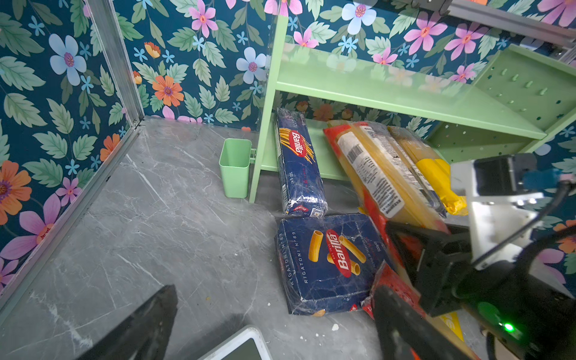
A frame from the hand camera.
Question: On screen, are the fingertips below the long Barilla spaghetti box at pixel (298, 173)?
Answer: Yes.

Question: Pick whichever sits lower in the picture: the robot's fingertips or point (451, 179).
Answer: The robot's fingertips are lower in the picture.

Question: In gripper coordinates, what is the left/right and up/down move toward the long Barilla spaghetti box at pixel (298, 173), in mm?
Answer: It's 41 millimetres to the right and 49 millimetres down.

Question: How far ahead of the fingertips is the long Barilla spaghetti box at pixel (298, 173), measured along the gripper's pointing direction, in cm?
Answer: 23.9 centimetres along the approach axis.

